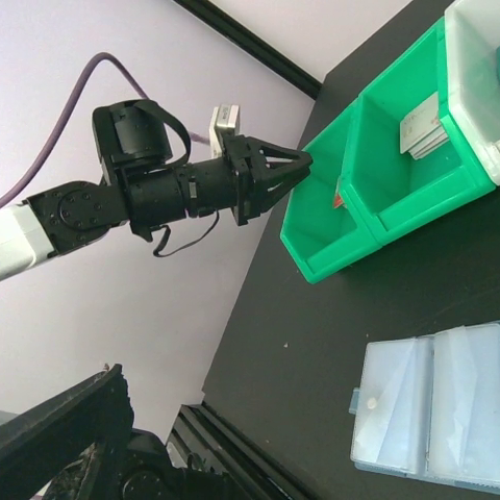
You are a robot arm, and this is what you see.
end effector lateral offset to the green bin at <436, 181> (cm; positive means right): 10
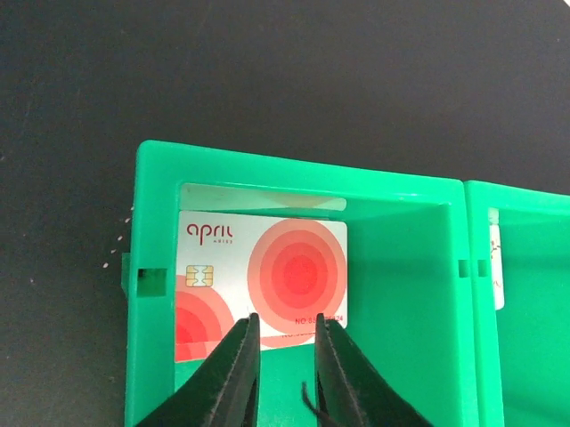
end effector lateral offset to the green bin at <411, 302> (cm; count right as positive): 5
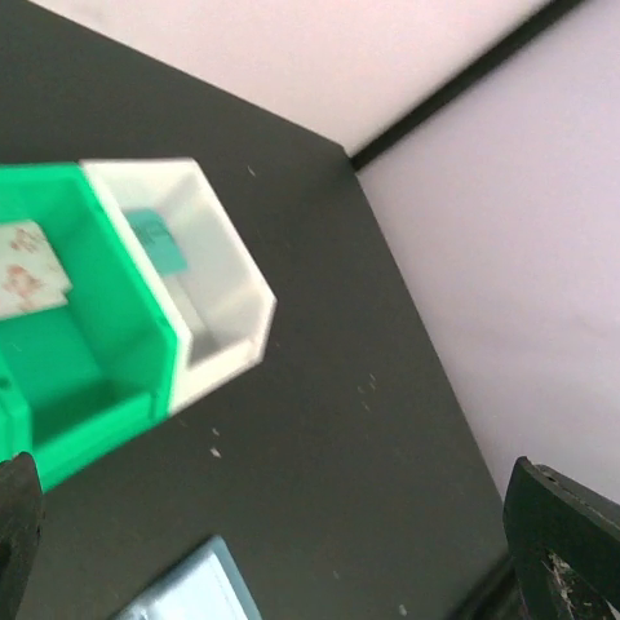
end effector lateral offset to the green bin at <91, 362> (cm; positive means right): -14
